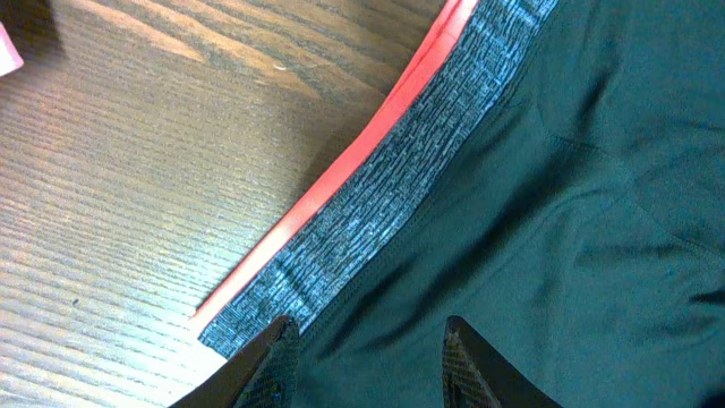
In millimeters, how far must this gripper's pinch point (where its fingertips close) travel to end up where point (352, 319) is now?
103

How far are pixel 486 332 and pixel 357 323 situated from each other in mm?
74

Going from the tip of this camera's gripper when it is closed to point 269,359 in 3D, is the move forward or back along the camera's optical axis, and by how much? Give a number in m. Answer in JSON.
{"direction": "back", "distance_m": 0.018}

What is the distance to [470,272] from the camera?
20.4cm

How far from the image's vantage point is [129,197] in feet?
0.59

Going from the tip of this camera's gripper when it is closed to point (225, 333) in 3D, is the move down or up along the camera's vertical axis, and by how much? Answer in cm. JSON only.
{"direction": "down", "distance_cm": 3.1}

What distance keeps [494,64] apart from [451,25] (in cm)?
3.2

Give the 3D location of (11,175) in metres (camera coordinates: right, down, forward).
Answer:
(-0.167, -0.014, 0.172)

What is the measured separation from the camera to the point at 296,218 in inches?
7.41

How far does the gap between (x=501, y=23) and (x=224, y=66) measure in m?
0.15

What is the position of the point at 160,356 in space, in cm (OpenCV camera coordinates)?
(-10.2, 7.6, 18.1)

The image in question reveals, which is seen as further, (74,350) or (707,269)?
(707,269)

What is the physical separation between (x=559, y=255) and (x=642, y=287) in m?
0.06

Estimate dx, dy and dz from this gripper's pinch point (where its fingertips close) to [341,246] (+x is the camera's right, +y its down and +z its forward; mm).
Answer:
(-12, -12, 99)

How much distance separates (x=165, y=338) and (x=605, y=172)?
256mm

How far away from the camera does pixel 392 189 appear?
19.9cm

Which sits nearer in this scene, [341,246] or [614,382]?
[341,246]

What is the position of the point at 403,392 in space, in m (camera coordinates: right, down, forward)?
(0.021, 0.103, 0.200)

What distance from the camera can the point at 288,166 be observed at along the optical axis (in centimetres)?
18.9

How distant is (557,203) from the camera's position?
0.683 feet

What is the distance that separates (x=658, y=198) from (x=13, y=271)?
0.35 m

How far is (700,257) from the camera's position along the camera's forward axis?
22.2 cm

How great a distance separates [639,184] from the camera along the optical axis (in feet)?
0.72

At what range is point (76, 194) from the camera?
6.91 inches

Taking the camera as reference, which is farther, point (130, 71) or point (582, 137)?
point (582, 137)
